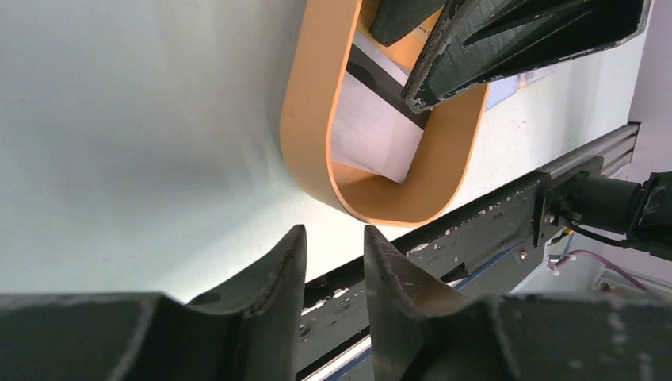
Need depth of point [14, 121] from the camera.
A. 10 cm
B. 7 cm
A. 10 cm
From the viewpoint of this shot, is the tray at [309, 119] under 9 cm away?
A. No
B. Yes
A. No
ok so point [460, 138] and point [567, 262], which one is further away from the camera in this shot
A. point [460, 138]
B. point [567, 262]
B. point [567, 262]
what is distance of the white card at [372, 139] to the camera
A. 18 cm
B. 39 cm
A. 18 cm
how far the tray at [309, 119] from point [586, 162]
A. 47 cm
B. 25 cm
A. 47 cm
